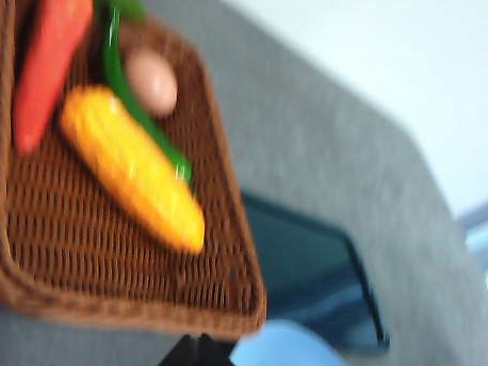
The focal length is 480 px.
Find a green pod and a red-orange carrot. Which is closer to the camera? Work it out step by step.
Green pod: at (136, 107), depth ≈ 39.3 cm
Red-orange carrot: at (48, 59), depth ≈ 32.8 cm
Depths: 32.8 < 39.3
Answer: red-orange carrot
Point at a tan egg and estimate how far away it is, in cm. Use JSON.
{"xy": [151, 81], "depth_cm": 41.1}
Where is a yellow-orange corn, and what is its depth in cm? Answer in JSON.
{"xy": [132, 166], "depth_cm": 32.7}
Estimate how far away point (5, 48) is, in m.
0.287
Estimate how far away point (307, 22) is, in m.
0.816
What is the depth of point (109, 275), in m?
0.321
